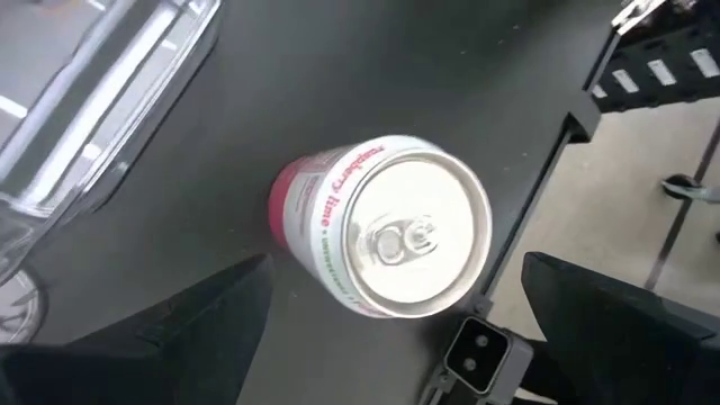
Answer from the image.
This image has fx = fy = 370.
The direct distance between the pink soda can at (383, 232) and pixel (566, 254) works out to 1678 mm.
Of pixel (566, 254) and the pink soda can at (383, 232), the one in front from the camera's view is the pink soda can at (383, 232).
The 3D distance between pixel (599, 20) and pixel (234, 366) comes to 373 mm.
